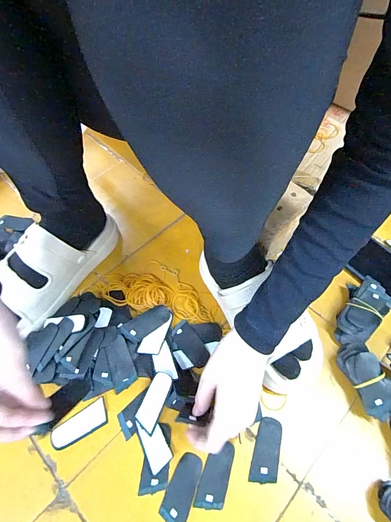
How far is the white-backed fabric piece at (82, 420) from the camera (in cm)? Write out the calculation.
Edges: (51, 445), (106, 408)
Real size ≈ 8.6 cm
Apparent size = sqrt((106 - 51)^2 + (445 - 408)^2) = 66 px
Focal length ≈ 300 px
Depth = focal length * real size / apparent size = 300 * 8.6 / 66 = 39.1 cm
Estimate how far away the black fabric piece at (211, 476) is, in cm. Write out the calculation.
Edges: (226, 443), (211, 509)
Real size ≈ 8.3 cm
Apparent size = sqrt((226 - 211)^2 + (509 - 443)^2) = 68 px
Depth = focal length * real size / apparent size = 300 * 8.3 / 68 = 36.6 cm
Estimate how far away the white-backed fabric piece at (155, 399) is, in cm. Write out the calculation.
Edges: (166, 373), (142, 428)
Real size ≈ 7.9 cm
Apparent size = sqrt((166 - 142)^2 + (428 - 373)^2) = 60 px
Depth = focal length * real size / apparent size = 300 * 7.9 / 60 = 39.5 cm
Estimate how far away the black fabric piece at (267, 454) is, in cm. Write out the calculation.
Edges: (270, 417), (261, 484)
Real size ≈ 8.5 cm
Apparent size = sqrt((270 - 261)^2 + (484 - 417)^2) = 68 px
Depth = focal length * real size / apparent size = 300 * 8.5 / 68 = 37.5 cm
